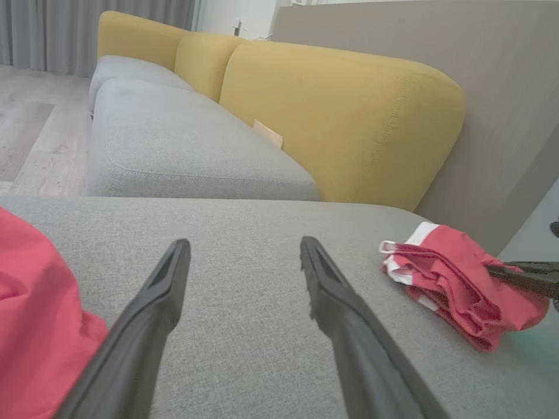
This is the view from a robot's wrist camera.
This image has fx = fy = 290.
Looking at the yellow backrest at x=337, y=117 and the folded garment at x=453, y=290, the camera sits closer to the folded garment.
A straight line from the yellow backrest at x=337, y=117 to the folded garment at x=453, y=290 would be 61.3 cm long.
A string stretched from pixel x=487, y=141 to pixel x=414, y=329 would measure 72.6 cm.
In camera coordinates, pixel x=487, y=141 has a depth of 81.3 cm.
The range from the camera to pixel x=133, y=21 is 222.0 cm.
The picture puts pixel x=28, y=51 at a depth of 249.5 cm.
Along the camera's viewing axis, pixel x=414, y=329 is 29.4 cm out.
